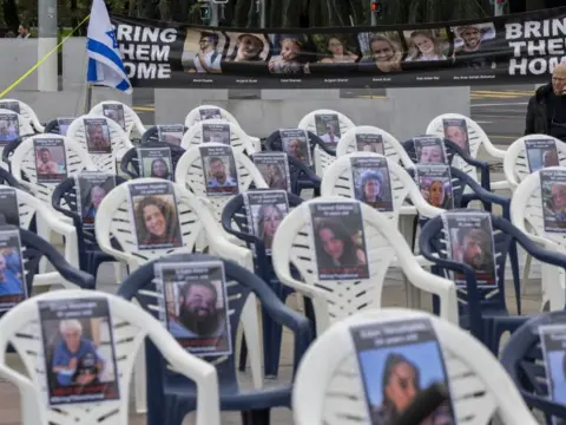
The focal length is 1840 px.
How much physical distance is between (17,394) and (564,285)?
287cm

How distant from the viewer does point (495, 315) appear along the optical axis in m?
8.67

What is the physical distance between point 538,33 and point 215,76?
3.93 m

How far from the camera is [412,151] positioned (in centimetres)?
1449

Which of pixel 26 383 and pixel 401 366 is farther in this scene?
pixel 26 383

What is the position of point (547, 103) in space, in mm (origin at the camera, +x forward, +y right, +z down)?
(14130, 2039, -840)

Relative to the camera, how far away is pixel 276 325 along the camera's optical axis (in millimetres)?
9539

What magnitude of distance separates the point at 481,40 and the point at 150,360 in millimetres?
14343

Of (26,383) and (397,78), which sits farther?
(397,78)

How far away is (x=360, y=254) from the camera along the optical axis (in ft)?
28.8

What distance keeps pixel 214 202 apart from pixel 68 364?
19.0 ft

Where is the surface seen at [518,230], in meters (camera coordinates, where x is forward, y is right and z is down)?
(9.00, 1.15, 0.09)

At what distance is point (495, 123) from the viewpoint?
30951mm

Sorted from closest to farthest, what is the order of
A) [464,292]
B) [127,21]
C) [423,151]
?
1. [464,292]
2. [423,151]
3. [127,21]

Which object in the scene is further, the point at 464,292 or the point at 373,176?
the point at 373,176

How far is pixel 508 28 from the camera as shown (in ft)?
66.7

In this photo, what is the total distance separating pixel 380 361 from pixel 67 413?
1.64 meters

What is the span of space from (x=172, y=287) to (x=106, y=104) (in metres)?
11.4

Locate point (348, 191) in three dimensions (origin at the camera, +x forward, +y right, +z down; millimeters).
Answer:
(11287, 402, -127)

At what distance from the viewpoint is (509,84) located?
808 inches

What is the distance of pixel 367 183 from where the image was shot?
36.9 ft

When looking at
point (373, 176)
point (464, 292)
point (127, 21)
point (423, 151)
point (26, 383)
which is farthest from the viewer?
point (127, 21)

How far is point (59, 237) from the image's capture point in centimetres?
1475
